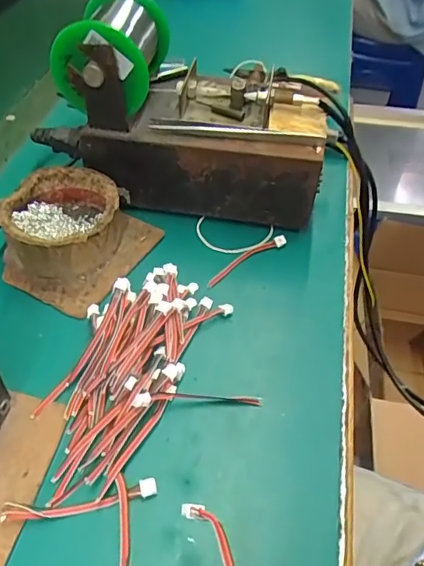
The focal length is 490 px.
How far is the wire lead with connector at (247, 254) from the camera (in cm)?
36.5
